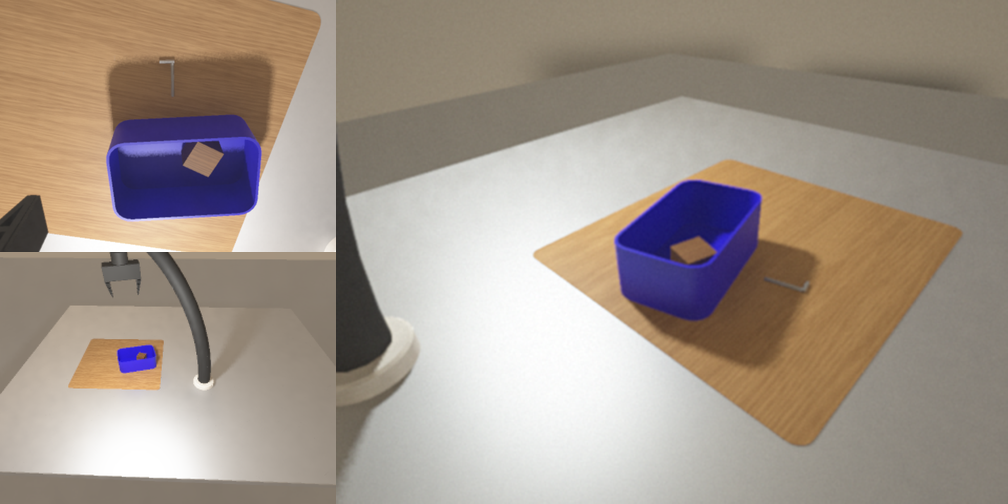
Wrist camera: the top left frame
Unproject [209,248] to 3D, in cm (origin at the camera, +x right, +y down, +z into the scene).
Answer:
(6.6, 19.7, 50.8)

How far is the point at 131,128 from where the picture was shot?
15.30 inches

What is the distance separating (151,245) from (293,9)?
39.5 cm

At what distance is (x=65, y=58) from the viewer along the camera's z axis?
1.244ft

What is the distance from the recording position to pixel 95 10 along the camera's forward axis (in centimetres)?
35.8

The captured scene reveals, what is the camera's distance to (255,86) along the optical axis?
0.398 meters

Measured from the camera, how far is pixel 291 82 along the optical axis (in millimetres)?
397

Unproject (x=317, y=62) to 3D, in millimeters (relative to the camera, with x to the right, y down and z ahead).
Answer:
(186, -79, 388)

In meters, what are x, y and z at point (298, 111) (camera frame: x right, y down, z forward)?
(0.173, -0.019, 0.415)

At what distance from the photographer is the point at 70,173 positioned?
44.5 cm

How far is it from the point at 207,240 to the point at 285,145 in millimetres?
195

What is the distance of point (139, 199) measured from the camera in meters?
0.433

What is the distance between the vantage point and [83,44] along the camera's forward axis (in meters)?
0.373

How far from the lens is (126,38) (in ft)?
1.218
